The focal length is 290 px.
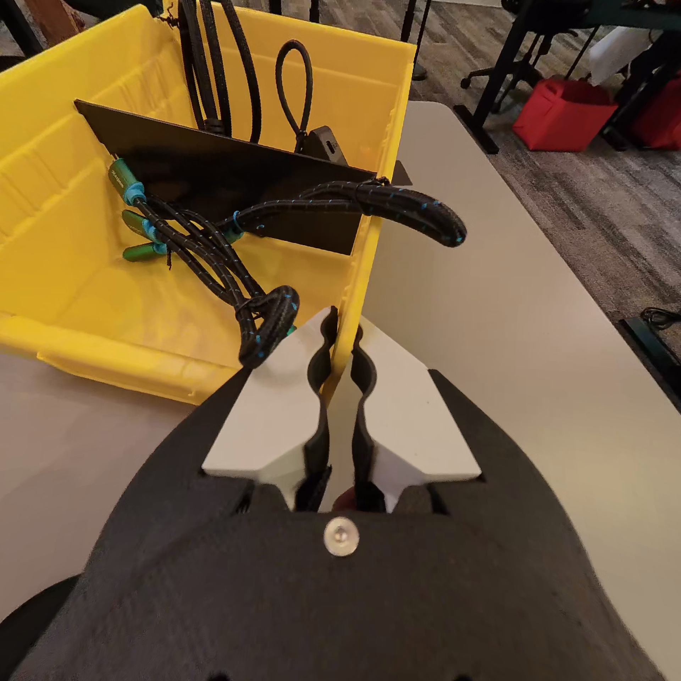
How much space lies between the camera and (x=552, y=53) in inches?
109.63

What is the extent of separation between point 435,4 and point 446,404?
5061 mm

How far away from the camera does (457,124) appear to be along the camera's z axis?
1.303 ft

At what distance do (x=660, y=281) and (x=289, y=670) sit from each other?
2.099m

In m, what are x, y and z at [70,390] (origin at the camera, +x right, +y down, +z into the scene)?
(-0.169, 0.031, 0.179)

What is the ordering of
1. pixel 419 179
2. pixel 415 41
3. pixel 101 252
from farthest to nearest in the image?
pixel 415 41, pixel 419 179, pixel 101 252

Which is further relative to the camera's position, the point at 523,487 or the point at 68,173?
the point at 68,173

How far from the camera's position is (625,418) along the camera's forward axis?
207mm

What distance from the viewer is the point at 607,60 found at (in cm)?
209.5

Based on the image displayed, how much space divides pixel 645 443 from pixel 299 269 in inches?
11.13

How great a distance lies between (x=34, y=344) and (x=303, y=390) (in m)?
0.147

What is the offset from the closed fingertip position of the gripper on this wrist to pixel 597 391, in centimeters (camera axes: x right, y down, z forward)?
(19.4, 5.3, 6.3)

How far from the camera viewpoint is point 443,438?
0.072 meters

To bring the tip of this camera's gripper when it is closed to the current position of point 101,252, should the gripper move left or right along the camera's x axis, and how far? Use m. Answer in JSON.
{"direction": "left", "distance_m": 0.181}

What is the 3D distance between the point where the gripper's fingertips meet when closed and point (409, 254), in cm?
14.5

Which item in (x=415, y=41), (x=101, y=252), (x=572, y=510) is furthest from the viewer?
(x=415, y=41)

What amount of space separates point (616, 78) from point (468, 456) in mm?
4253

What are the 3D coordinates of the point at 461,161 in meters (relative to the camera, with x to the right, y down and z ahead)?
(0.149, -0.221, 0.352)

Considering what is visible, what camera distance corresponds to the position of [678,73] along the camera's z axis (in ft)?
6.234

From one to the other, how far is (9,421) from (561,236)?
6.464 ft

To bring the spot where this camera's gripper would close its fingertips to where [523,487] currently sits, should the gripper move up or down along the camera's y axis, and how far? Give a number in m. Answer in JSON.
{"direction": "down", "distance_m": 0.046}

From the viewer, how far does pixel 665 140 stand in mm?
1998

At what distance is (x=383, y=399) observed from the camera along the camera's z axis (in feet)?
0.271

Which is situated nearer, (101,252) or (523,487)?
(523,487)

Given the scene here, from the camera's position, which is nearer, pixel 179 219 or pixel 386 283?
pixel 179 219

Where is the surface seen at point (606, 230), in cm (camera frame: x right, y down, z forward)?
(144.3, -59.9, 154.9)

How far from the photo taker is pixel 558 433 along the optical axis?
0.646ft
